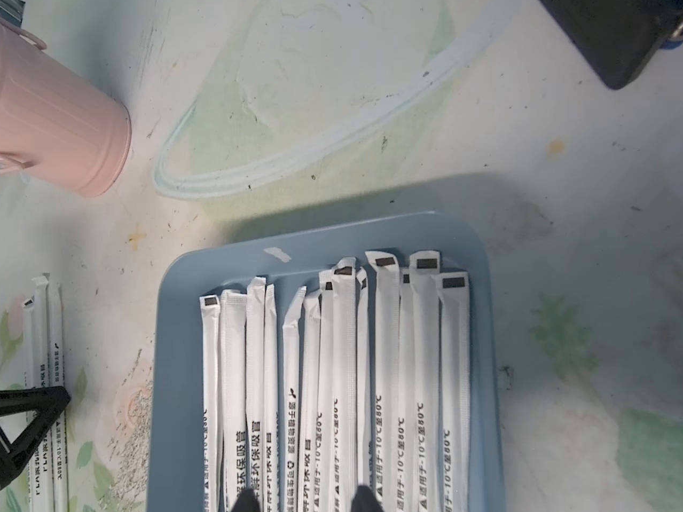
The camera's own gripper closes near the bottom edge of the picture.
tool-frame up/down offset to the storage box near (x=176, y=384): 2.5 inches down.
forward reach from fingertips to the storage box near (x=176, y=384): 4.7 inches.
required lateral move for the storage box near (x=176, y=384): Left.
